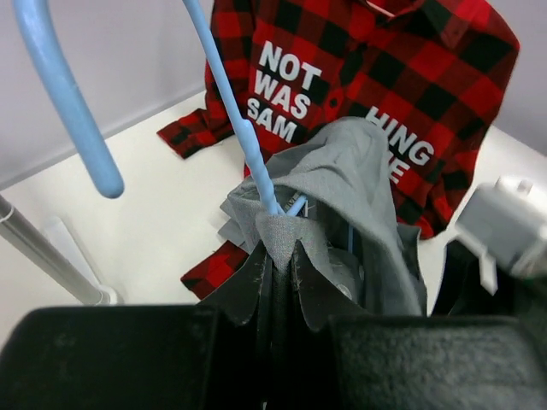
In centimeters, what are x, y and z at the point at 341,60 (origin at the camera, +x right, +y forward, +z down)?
(8.9, 46.6, -20.4)

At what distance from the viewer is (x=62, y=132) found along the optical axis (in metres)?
0.646

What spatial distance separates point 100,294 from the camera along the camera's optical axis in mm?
457

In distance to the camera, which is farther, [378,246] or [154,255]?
[154,255]

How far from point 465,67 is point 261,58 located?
0.966 feet

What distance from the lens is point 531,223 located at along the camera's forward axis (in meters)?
0.138

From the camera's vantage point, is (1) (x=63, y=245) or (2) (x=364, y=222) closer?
(2) (x=364, y=222)

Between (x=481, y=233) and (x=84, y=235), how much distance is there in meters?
0.587

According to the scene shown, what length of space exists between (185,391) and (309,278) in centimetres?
7.1

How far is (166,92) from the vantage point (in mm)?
749

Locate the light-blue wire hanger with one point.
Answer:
[226, 95]

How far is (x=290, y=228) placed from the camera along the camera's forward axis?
12.7 cm

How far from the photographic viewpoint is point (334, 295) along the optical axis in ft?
0.282

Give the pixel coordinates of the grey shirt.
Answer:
(359, 171)

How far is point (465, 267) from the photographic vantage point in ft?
0.671

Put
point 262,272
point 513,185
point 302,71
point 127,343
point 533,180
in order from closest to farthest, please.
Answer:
point 127,343
point 262,272
point 513,185
point 302,71
point 533,180

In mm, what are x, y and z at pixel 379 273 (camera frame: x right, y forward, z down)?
(57, 189, 39)

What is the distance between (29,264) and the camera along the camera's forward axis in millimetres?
527

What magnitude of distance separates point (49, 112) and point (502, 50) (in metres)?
0.707
